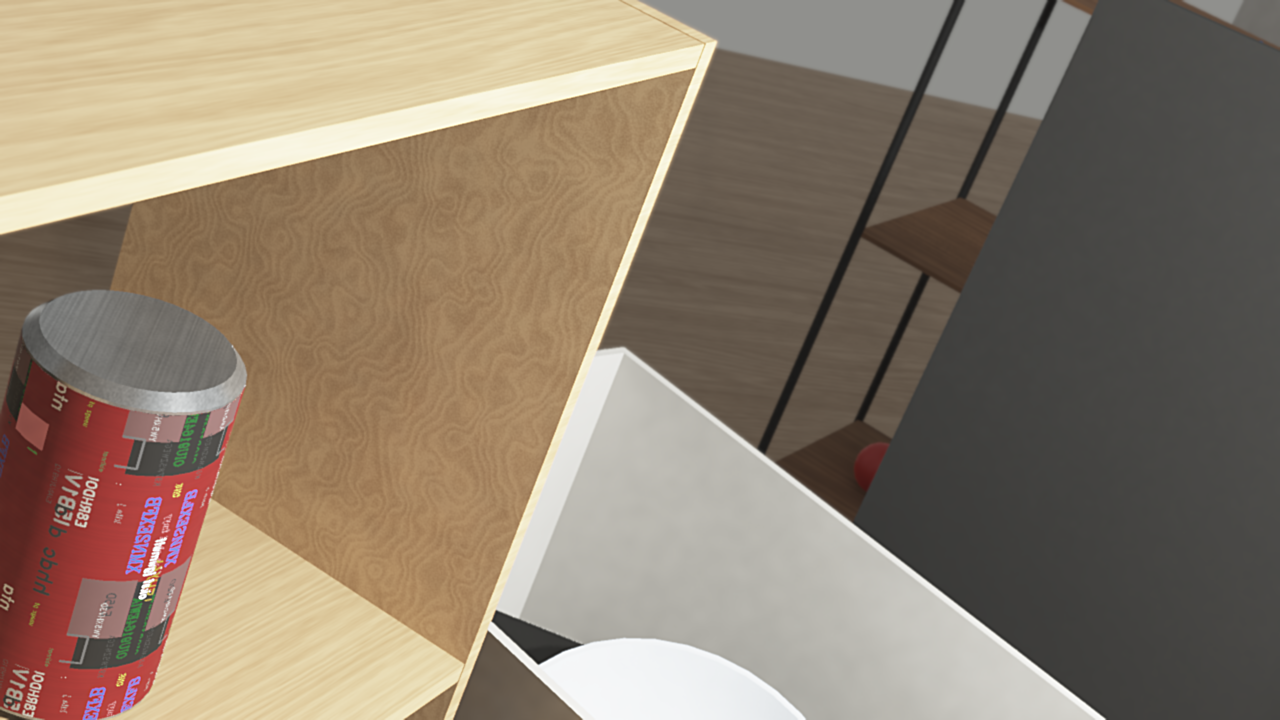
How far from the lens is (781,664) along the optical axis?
1023 mm

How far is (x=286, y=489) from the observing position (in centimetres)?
73.0

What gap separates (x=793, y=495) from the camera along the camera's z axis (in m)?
1.008

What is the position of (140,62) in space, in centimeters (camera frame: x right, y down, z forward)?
(-11.0, -6.5, 43.4)

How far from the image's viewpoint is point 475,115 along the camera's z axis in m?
0.501

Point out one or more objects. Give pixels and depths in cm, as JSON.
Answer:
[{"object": "can", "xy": [104, 494], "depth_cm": 56.6}]

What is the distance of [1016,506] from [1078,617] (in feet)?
0.225

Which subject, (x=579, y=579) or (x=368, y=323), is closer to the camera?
(x=368, y=323)

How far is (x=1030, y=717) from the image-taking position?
0.928m

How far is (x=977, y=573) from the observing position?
1071 millimetres

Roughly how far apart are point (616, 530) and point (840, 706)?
16.7 centimetres

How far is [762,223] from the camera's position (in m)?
4.929

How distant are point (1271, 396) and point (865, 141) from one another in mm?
4970

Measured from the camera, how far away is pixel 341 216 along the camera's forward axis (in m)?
0.690

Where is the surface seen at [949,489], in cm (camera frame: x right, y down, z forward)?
(16.7, 7.0, 106.4)

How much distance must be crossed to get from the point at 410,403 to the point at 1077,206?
17.16 inches

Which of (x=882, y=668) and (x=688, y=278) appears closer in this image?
(x=882, y=668)

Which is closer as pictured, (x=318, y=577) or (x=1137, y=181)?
(x=318, y=577)
